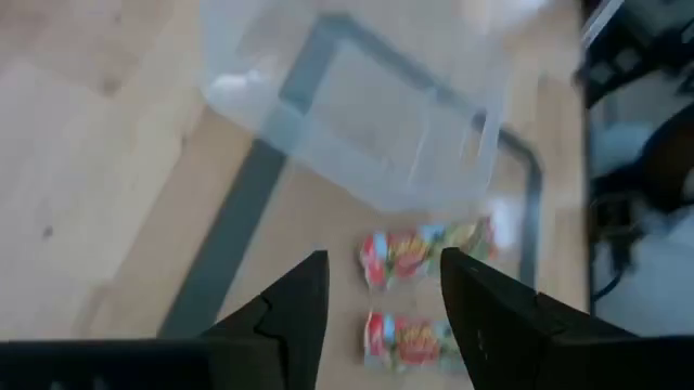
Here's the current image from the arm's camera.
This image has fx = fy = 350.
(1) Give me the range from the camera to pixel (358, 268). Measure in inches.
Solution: ~10.3 in
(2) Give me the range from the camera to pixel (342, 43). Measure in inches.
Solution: ~12.2 in
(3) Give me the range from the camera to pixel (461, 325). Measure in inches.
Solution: ~3.5 in
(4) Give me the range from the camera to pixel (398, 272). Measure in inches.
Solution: ~10.7 in
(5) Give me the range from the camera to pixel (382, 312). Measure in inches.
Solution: ~10.1 in
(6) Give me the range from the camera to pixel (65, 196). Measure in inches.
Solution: ~7.4 in
